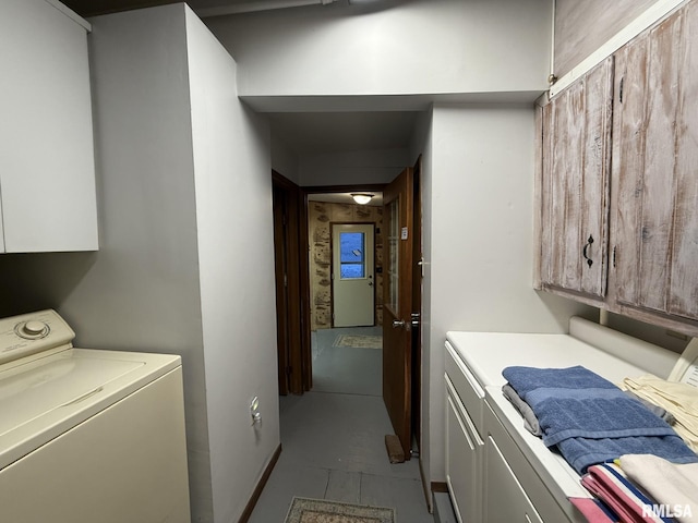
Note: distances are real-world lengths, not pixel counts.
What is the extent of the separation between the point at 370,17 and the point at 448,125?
616mm

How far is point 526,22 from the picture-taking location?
4.16 ft

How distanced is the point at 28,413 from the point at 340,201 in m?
4.22

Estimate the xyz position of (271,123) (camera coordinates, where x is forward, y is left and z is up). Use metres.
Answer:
(2.06, 0.58, 1.02)

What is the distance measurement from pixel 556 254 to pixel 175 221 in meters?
1.63

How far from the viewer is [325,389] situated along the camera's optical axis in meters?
2.83

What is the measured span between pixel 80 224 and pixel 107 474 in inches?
34.5

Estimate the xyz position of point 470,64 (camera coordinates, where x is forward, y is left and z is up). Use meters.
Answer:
(1.29, -0.57, 0.92)

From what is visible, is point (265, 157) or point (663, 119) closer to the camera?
point (663, 119)

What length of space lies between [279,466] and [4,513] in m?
1.50

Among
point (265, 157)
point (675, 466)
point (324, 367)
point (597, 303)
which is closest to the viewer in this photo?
point (675, 466)

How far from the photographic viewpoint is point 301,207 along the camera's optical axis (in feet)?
8.79

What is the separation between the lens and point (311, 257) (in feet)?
16.1

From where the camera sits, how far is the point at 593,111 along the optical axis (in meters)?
1.01

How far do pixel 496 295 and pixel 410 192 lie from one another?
779mm

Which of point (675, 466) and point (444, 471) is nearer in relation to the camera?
point (675, 466)

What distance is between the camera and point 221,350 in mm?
1243

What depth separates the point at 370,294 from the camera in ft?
16.3

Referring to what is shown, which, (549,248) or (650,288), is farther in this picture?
(549,248)

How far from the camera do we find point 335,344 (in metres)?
4.13

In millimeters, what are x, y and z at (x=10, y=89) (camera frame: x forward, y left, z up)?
(844, 1031, 523)

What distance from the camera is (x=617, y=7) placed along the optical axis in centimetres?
93

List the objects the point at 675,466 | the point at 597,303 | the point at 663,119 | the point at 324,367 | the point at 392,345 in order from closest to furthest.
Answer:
the point at 675,466, the point at 663,119, the point at 597,303, the point at 392,345, the point at 324,367
